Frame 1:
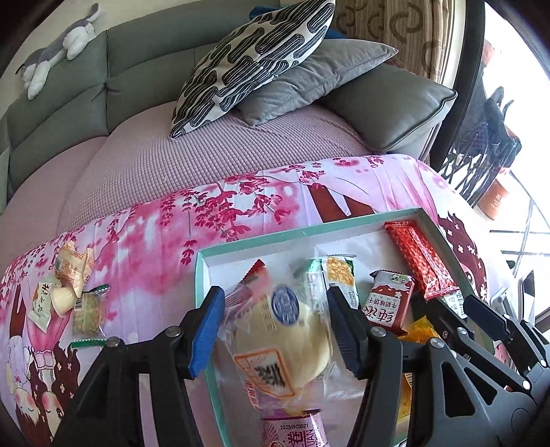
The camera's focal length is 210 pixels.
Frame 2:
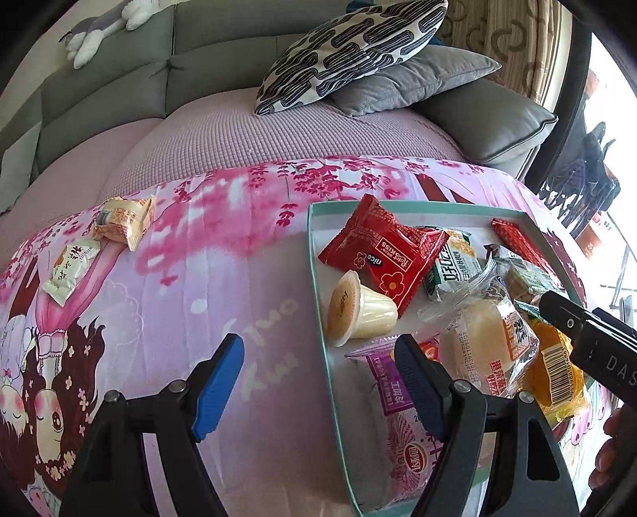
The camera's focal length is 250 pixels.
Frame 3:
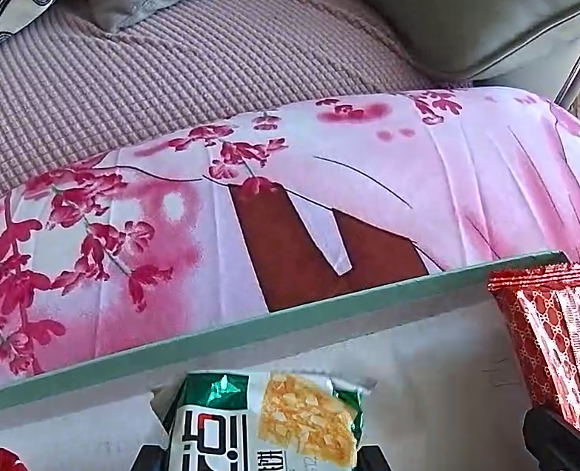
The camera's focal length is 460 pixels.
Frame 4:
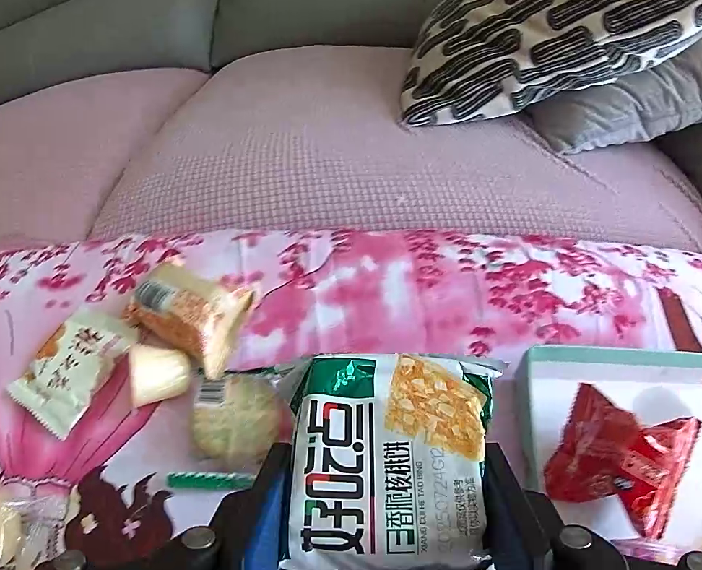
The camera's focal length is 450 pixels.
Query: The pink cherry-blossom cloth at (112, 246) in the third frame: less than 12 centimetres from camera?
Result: no
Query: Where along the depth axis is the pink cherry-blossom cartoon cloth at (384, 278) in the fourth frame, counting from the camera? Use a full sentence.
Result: The z-distance from the camera to the pink cherry-blossom cartoon cloth at (384, 278) in the fourth frame is 31.4 centimetres.
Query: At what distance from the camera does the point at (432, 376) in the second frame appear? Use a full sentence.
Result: Along the camera's viewing axis, the point at (432, 376) in the second frame is 7.6 centimetres out.
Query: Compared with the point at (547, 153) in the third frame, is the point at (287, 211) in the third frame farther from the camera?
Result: no
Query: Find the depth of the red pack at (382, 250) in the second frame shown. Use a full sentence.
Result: Along the camera's viewing axis, the red pack at (382, 250) in the second frame shown is 16.0 centimetres out.
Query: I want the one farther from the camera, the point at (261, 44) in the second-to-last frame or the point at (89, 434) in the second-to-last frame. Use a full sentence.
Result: Seen from the camera, of the point at (261, 44) in the second-to-last frame and the point at (89, 434) in the second-to-last frame the further one is the point at (261, 44) in the second-to-last frame.
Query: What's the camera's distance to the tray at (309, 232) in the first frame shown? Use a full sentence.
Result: The range from the camera to the tray at (309, 232) in the first frame shown is 22.5 centimetres.
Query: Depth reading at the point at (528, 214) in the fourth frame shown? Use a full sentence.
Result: From where the picture was taken, the point at (528, 214) in the fourth frame shown is about 38.5 centimetres away.
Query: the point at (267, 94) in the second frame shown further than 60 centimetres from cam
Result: no
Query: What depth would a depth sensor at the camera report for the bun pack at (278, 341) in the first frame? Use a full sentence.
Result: Measured from the camera, the bun pack at (278, 341) in the first frame is 8.7 centimetres away.
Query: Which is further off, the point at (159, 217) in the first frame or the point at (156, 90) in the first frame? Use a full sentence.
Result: Of the point at (159, 217) in the first frame and the point at (156, 90) in the first frame, the one farther from the camera is the point at (156, 90) in the first frame.
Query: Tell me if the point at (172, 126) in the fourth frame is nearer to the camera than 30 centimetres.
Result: no
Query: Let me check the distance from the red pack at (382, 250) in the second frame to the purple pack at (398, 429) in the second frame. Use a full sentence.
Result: The red pack at (382, 250) in the second frame and the purple pack at (398, 429) in the second frame sit about 11.1 centimetres from each other.
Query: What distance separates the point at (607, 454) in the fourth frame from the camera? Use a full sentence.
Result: From where the picture was taken, the point at (607, 454) in the fourth frame is about 17.8 centimetres away.
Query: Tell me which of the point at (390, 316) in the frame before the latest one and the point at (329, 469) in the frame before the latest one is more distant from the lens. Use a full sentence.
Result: Seen from the camera, of the point at (390, 316) in the frame before the latest one and the point at (329, 469) in the frame before the latest one the further one is the point at (390, 316) in the frame before the latest one.
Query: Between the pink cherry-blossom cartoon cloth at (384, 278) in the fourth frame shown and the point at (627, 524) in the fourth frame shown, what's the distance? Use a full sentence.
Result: The vector from the pink cherry-blossom cartoon cloth at (384, 278) in the fourth frame shown to the point at (627, 524) in the fourth frame shown has a length of 22.8 centimetres.
